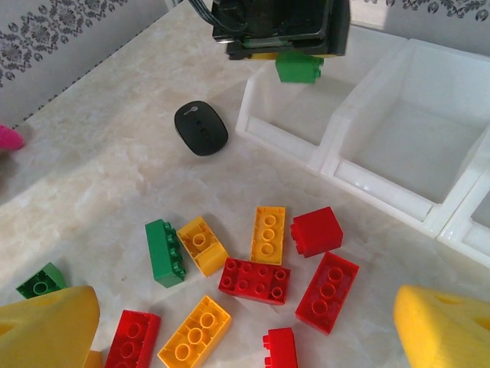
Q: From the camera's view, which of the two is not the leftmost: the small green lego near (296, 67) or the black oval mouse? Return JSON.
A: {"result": "the small green lego"}
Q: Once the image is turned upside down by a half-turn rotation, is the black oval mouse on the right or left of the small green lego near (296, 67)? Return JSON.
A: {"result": "right"}
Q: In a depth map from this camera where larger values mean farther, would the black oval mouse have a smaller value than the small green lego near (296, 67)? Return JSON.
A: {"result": "no"}
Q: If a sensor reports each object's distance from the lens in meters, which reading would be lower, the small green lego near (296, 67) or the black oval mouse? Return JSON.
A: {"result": "the small green lego"}
